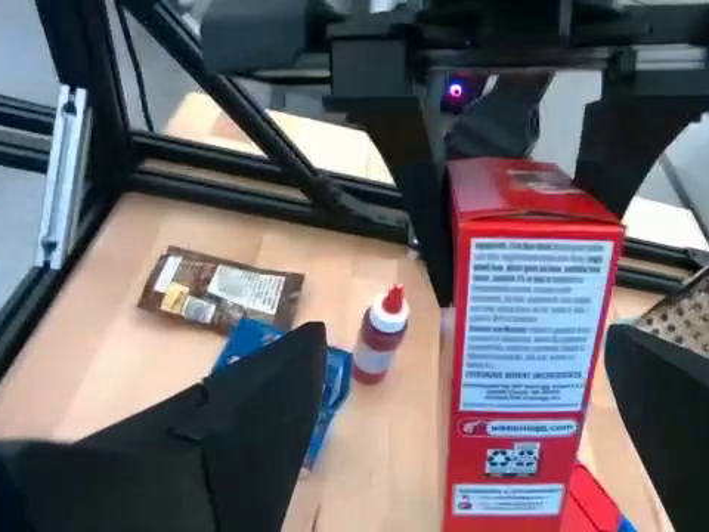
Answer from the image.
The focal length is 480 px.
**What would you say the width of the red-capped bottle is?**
3.3 centimetres.

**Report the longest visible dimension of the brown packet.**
12.4 centimetres.

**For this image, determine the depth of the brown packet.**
41.1 centimetres.

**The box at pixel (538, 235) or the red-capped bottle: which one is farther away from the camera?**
The red-capped bottle.

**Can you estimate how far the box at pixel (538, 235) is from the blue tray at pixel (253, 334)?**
21.2 centimetres.

